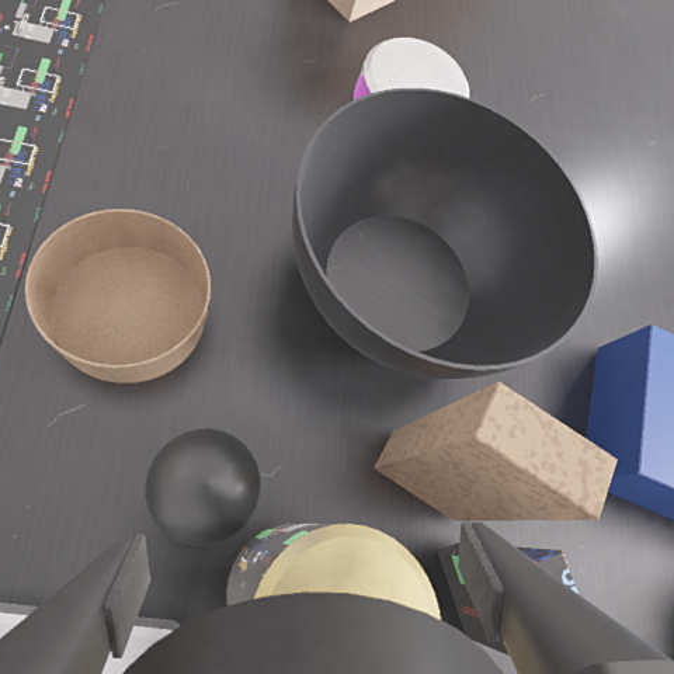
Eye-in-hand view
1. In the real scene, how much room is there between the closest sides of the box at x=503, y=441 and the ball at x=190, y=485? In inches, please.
2.9 inches.
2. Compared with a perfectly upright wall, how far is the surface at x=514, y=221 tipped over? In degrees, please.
22°.
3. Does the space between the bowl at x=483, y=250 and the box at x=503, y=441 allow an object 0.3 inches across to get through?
Yes.
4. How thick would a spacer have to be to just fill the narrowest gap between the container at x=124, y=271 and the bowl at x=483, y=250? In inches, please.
2.0 inches.
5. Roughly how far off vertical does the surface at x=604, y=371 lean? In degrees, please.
0°.
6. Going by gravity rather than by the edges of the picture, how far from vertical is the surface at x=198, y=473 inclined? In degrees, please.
81°.
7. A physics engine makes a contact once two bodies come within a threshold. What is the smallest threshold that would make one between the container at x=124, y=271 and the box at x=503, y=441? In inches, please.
5.1 inches.
